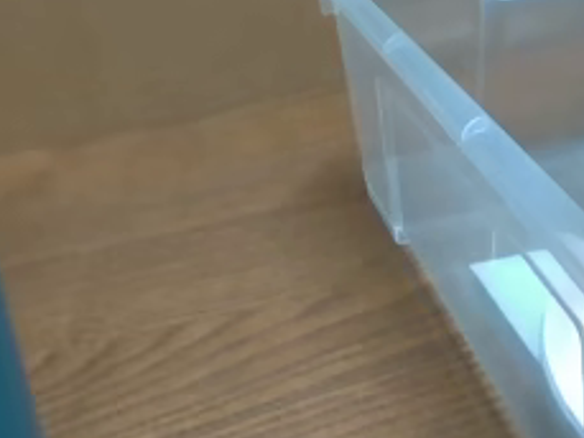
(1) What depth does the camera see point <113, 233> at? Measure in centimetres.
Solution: Depth: 48.3 cm.
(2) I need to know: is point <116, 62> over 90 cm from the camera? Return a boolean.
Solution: false
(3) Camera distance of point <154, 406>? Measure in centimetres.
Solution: Estimated at 35.3 cm.
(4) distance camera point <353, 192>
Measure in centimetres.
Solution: Estimated at 49.2 cm.
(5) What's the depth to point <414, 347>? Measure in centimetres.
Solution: It's 37.0 cm away.
